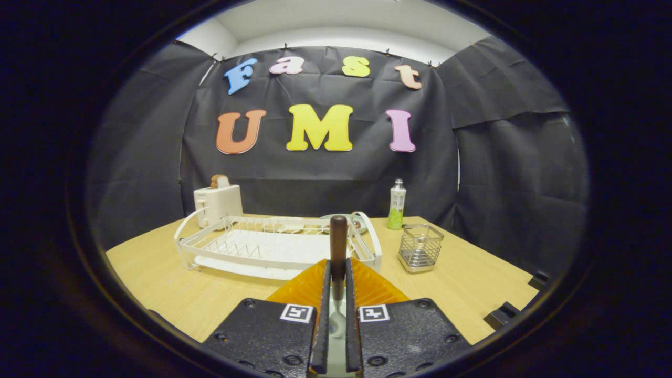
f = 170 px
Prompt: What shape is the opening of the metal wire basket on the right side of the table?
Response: The wire basket's opening is roughly square.

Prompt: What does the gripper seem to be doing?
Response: It seems to be holding a utensil with a dark brown handle near a white dish rack.

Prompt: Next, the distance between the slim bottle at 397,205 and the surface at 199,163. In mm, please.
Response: Somewhere around 1128 mm.

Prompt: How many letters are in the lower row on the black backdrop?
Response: Three letters

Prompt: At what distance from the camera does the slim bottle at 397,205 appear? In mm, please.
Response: Maybe 611 mm.

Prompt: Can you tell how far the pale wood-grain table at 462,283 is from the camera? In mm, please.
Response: It's roughly 226 mm from the lens.

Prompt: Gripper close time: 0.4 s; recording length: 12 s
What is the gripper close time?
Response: 0.4 s

